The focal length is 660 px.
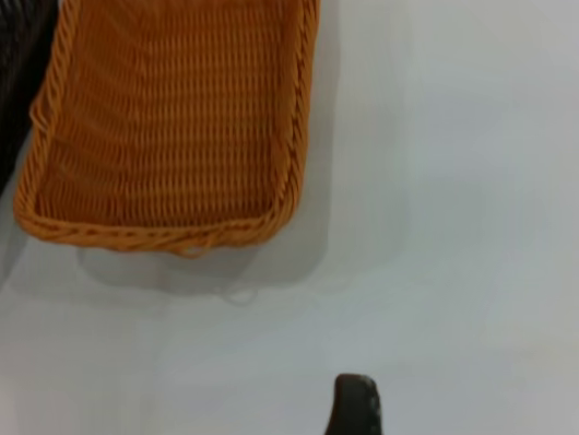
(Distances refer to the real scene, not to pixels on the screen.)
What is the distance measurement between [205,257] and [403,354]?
0.163 meters

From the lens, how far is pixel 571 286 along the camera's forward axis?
449 millimetres

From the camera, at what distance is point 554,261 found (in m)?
0.458

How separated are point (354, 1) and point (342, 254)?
0.230m

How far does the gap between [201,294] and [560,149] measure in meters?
0.284

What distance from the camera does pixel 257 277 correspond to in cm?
48.9

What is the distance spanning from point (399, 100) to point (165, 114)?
19.2 centimetres

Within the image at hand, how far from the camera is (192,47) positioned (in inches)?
22.91

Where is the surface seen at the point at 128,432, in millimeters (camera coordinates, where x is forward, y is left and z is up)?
(459, 112, -149)

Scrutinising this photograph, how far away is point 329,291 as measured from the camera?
475 millimetres

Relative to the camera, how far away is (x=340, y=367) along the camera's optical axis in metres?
0.453

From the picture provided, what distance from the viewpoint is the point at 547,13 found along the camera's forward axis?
54.0 centimetres

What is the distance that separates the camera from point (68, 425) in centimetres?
46.8

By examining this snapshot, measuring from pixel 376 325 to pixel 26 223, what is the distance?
0.243 m

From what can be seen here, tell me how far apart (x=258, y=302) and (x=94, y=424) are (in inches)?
5.62

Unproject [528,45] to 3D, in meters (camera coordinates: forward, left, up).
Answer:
(0.531, -0.187, 0.135)

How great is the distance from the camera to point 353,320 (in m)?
0.464

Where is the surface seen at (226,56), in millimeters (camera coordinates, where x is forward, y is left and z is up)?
(572, 53, 137)
